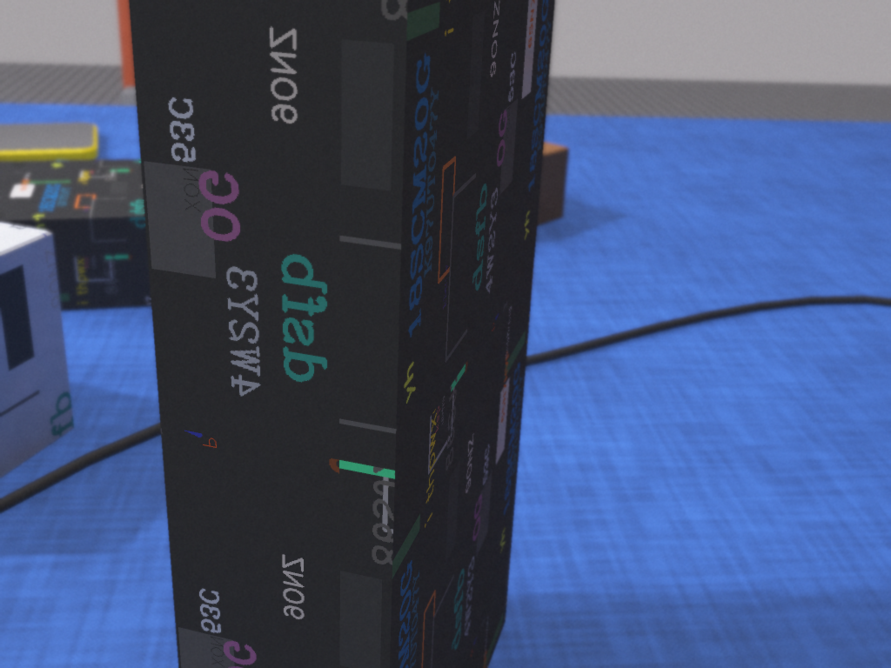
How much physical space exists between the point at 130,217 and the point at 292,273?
306 mm

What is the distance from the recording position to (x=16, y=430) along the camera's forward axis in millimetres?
317

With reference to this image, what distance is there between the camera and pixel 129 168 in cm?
48.3

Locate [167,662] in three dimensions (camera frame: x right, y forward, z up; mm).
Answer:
(-65, 247, -76)

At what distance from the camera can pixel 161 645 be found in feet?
0.828

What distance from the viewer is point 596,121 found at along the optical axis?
802 mm

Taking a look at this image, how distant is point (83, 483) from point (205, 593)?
0.168 metres

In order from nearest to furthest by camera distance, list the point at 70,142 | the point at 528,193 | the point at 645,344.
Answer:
the point at 528,193
the point at 645,344
the point at 70,142

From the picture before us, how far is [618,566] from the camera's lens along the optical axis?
0.289m

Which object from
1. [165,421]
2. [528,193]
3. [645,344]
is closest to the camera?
[165,421]

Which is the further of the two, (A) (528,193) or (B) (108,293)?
(B) (108,293)

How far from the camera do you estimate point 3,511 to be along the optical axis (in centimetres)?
29.8

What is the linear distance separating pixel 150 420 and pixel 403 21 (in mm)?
257

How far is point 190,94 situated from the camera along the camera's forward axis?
0.132 m

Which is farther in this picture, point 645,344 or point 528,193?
point 645,344

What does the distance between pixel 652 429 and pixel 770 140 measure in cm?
47.1

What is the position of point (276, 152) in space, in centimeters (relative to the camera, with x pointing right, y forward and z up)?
(-2.1, 13.2, 2.2)

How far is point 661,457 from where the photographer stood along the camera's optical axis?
0.344 m

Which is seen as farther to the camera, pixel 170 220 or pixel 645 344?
pixel 645 344

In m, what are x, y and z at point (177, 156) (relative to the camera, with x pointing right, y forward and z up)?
(-0.034, 0.136, 0.023)

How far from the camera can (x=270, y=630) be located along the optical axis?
0.162 meters

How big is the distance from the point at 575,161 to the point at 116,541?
46.7 cm

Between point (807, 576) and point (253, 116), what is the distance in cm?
22.0
